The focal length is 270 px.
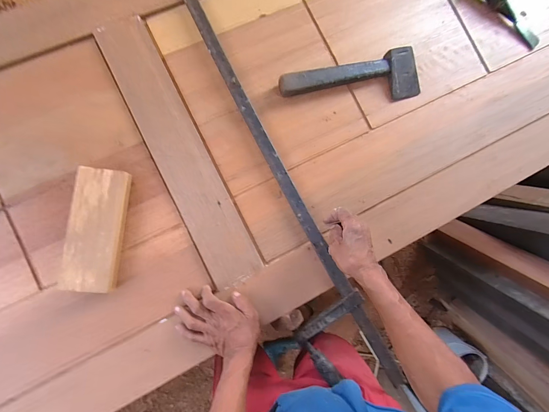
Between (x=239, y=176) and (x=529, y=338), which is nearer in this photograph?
(x=239, y=176)

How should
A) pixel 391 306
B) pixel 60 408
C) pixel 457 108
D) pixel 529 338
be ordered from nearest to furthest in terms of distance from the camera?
pixel 391 306
pixel 60 408
pixel 457 108
pixel 529 338

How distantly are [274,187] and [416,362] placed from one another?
0.387 m

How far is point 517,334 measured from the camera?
3.297ft

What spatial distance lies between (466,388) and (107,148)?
2.329ft

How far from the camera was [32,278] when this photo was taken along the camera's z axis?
521mm

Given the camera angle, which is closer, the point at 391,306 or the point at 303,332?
the point at 391,306

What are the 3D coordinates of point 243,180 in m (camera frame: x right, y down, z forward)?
(-0.068, -0.056, 0.586)

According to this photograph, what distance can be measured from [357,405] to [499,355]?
41.75 inches

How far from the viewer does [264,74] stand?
1.977 feet

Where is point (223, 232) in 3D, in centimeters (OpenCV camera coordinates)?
(-10.6, 5.5, 55.9)

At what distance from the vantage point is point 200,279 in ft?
1.805

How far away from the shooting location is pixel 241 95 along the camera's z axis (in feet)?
1.893

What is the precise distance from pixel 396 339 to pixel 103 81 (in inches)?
28.69

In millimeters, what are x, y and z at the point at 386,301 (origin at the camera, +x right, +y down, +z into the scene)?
(172, 148, 418)

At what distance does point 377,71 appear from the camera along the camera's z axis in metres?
0.604

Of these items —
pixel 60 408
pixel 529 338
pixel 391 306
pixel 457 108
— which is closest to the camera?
pixel 391 306

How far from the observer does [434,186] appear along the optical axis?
626 millimetres

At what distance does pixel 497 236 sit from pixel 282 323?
1.026 meters

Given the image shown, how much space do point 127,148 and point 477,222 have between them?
1295mm

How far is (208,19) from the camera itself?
0.582 m

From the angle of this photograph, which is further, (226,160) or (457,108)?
(457,108)

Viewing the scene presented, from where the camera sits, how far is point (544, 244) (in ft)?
3.181
